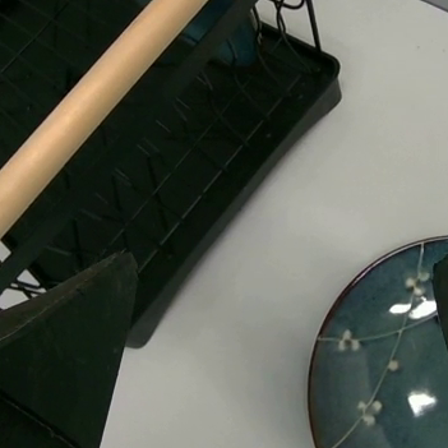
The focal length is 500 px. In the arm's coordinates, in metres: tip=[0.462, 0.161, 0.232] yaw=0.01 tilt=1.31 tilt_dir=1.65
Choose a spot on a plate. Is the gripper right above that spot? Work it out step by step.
Plate: at (387, 416)
Going straight down, the gripper lands at: (373, 360)
Gap right in the image ≈ 0.006 m
Gap up in the image ≈ -0.036 m
Image right, in the arm's axes = (cos(yaw), sin(yaw)) = (cos(0.01), sin(0.01)) = (1.000, 0.010)
Image up, in the arm's axes = (-sin(yaw), cos(yaw)) = (-0.010, 1.000)
Move = gap right × image right + gap up × image up = 0.006 × (1.000, 0.010) + (-0.036) × (-0.010, 1.000) = (0.006, -0.036) m
Target = tip + move = (0.462, 0.161) + (0.006, -0.036) = (0.468, 0.125) m
Distance to move = √(0.006² + (-0.036)²) = 0.036 m
Lined up (within 0.02 m)? 0.036 ≥ 0.02, so no
